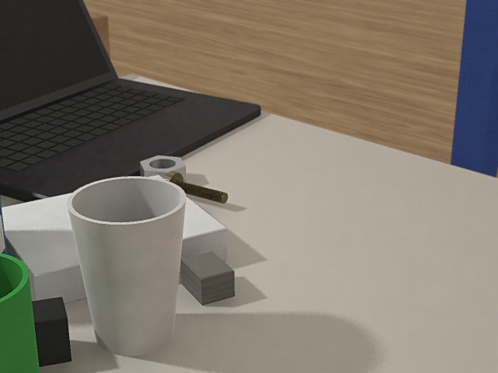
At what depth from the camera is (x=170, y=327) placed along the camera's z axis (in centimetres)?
57.0

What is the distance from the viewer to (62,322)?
54.2cm

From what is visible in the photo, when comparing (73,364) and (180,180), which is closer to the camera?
(73,364)

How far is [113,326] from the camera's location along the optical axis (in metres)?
0.551

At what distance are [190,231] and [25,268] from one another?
208mm

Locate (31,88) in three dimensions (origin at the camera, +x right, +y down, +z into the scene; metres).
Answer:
(-0.245, -0.110, 0.993)

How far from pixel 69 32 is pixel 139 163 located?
0.301m

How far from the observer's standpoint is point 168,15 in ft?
15.829

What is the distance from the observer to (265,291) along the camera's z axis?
0.637 meters

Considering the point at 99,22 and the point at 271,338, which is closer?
the point at 271,338

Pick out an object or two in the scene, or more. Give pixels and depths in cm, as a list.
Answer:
- cup (130, 259): 52.5 cm
- block (208, 277): 61.2 cm

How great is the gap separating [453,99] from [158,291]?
3.043 meters

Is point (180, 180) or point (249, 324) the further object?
point (180, 180)

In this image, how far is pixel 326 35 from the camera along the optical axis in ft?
14.464

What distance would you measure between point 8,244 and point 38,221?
37 mm

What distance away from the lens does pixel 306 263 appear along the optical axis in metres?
0.676

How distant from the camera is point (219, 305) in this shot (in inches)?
24.34

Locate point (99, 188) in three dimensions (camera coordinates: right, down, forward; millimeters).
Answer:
(-97, 1, 571)
